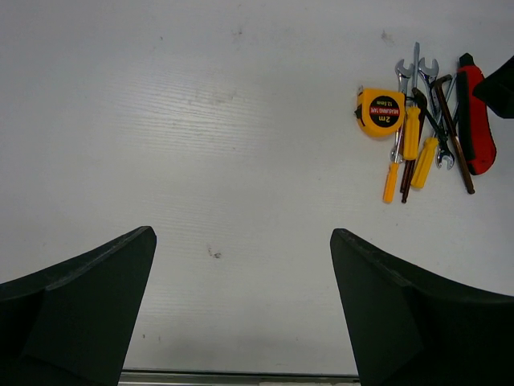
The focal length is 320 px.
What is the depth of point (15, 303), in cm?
6.4
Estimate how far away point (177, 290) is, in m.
0.367
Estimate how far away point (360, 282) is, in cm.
11.1
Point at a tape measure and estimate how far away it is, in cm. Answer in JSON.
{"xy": [381, 108], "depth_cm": 38.1}
